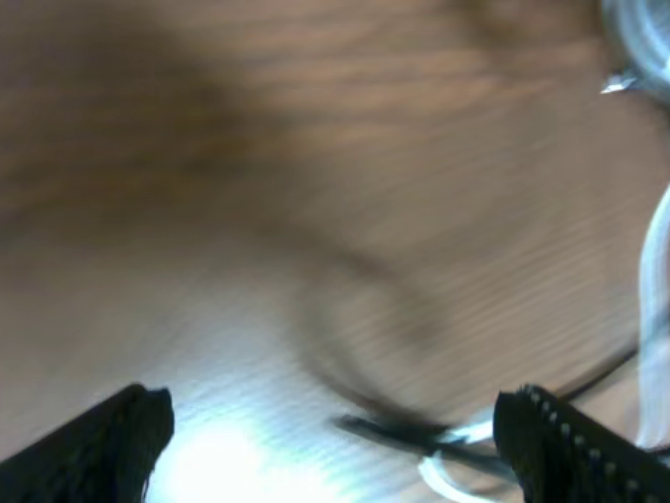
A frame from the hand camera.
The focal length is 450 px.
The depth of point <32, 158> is sixteen centimetres.
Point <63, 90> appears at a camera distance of seventeen centimetres.
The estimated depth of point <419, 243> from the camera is twenty-one centimetres.
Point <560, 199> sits twenty-four centimetres from the camera.
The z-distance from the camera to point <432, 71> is twenty-two centimetres.
